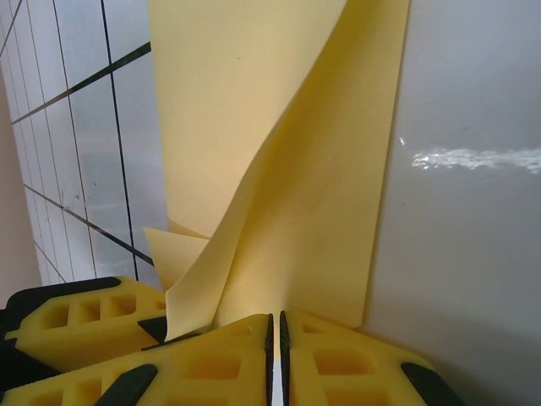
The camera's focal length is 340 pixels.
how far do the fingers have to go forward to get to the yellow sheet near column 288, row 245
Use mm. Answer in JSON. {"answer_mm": 10}
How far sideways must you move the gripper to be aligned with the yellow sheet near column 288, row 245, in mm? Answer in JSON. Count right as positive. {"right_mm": 3}
